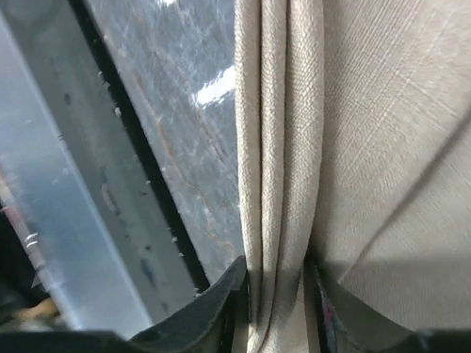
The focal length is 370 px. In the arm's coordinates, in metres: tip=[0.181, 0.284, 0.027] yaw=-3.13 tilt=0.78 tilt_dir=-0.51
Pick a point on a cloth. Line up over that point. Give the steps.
Cloth: at (410, 120)
Going straight down, the gripper lands at: (306, 245)
Gap right in the picture ~ 0.039 m
Gap up in the picture ~ 0.063 m
Picture right, in the arm's axes = (cos(yaw), sin(yaw)) = (cos(-3.13), sin(-3.13)) = (-1.000, -0.012)
Picture up, in the arm's axes = (-sin(yaw), cos(yaw)) = (0.012, -1.000)
Move = gap right * picture right + gap up * picture up = 0.039 * (-1.000, -0.012) + 0.063 * (0.012, -1.000) = (-0.038, -0.063) m
Goal = tip + move = (0.181, 0.284) + (-0.038, -0.063) = (0.143, 0.221) m
Distance to move = sqrt((-0.038)**2 + (-0.063)**2) = 0.074 m
Lined up before moving (within 0.02 m)? 0.074 >= 0.02, so no
